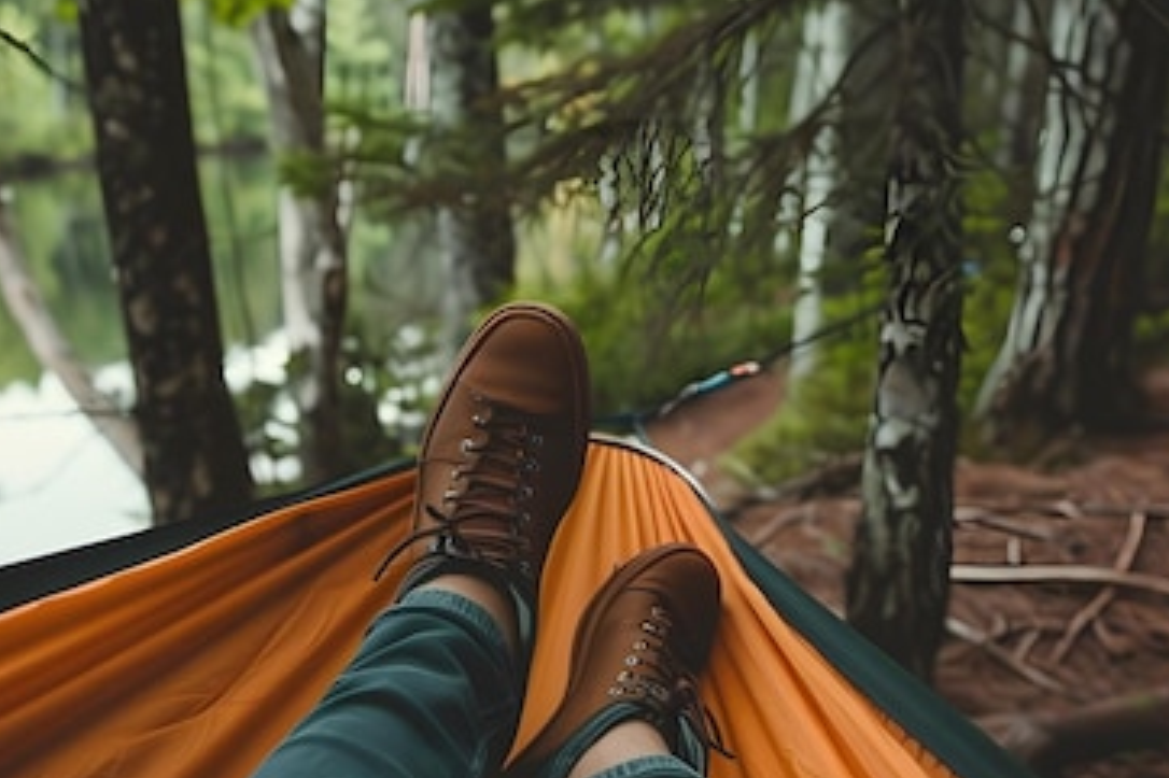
The straight-line distance between the brown leather boot at (599, 698) and the boot laces at (486, 492) is 17.7 centimeters.
The direct distance between point (918, 340) and point (1096, 598) works out to 46.2 centimeters.
From where the picture was taken, the brown leather boot at (599, 698) is about 63.4 centimeters away.
Taking depth into account, point (773, 214) and point (909, 405) are 16.2 centimeters apart.
Relative to the camera, the boot laces at (486, 492) sits at a depth of 74.2 centimeters.
The z-distance from the camera to point (1096, 598) is 102.3 centimeters.
From the viewpoint of this photo, point (773, 214) is 72.4 centimeters away.
